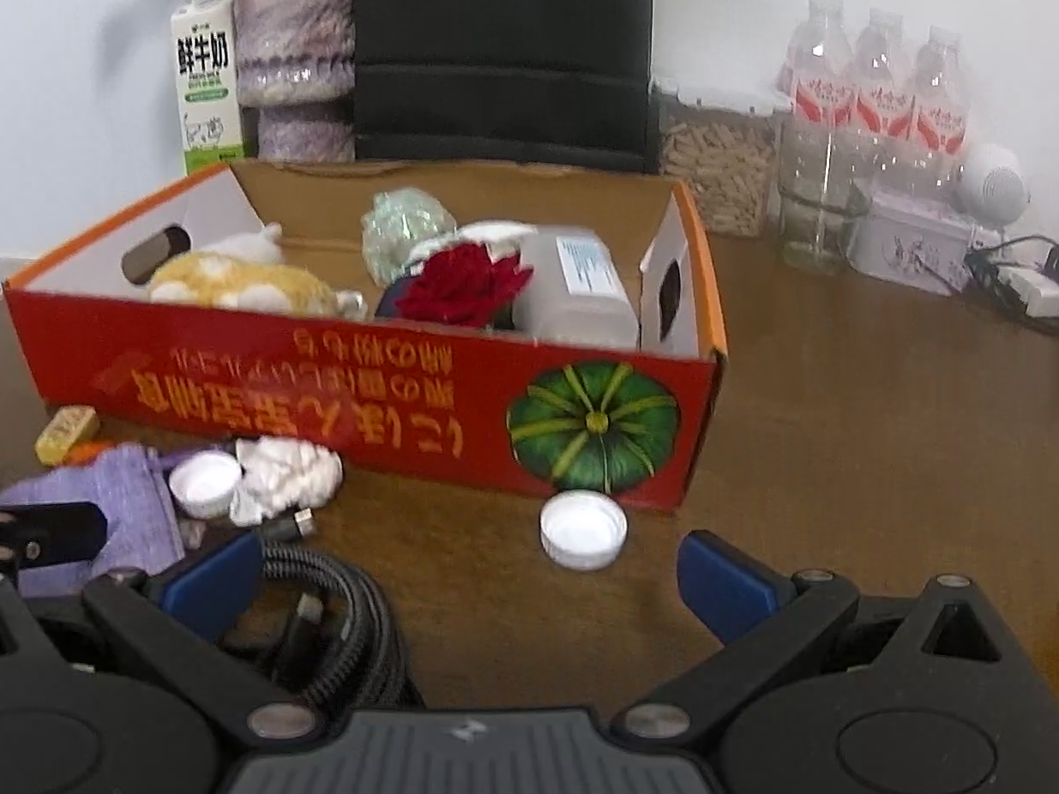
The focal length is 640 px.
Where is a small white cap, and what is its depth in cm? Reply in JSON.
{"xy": [582, 524], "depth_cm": 22.0}
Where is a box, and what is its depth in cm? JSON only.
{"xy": [511, 412], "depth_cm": 22.3}
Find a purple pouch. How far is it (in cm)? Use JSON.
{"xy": [125, 478], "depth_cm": 22.6}
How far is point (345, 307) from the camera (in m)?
0.318
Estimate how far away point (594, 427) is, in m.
0.219
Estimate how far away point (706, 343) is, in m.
0.208
